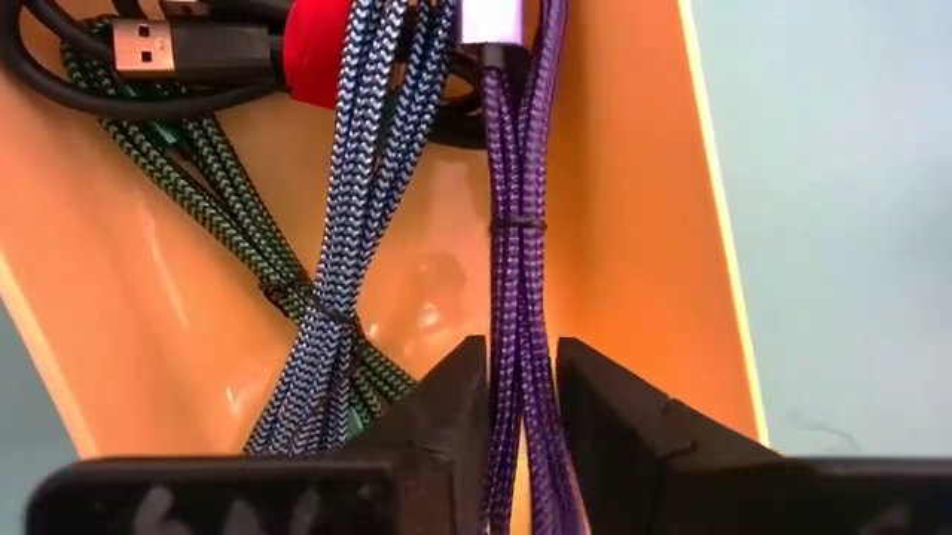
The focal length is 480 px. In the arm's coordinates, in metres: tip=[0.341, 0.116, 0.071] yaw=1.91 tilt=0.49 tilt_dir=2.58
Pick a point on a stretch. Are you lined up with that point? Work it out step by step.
Stretch: at (519, 335)
Spot straight below the gripper: (440, 318)
Gap right in the image ≈ -0.006 m, after correcting for the viewing angle (in raw pixels, the point is right of the landing spot)
Gap up in the image ≈ 0.007 m, after correcting for the viewing angle (in raw pixels, the point is below the landing spot)
Image right, in the arm's axes = (cos(yaw), sin(yaw)) = (cos(1.91), sin(1.91)) = (-0.333, 0.943)
Image up, in the arm's axes = (-sin(yaw), cos(yaw)) = (-0.943, -0.333)
Move = gap right × image right + gap up × image up = -0.006 × (-0.333, 0.943) + 0.007 × (-0.943, -0.333) = (-0.005, -0.008) m
Goal = tip + move = (0.341, 0.116) + (-0.005, -0.008) = (0.336, 0.108) m
Length of the move = √((-0.005)² + (-0.008)²) = 0.009 m
Lined up (within 0.02 m)? 0.009 < 0.02, so yes
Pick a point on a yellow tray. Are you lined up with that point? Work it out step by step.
Yellow tray: at (640, 177)
Spot straight below the gripper: (440, 318)
Gap right in the image ≈ 0.034 m
Gap up in the image ≈ 0.043 m
Image right, in the arm's axes = (cos(yaw), sin(yaw)) = (cos(1.91), sin(1.91)) = (-0.333, 0.943)
Image up, in the arm's axes = (-sin(yaw), cos(yaw)) = (-0.943, -0.333)
Move = gap right × image right + gap up × image up = 0.034 × (-0.333, 0.943) + 0.043 × (-0.943, -0.333) = (-0.052, 0.018) m
Goal = tip + move = (0.341, 0.116) + (-0.052, 0.018) = (0.289, 0.134) m
Length of the move = √((-0.052)² + 0.018²) = 0.055 m
Lined up (within 0.02 m)? 0.055 ≥ 0.02, so no
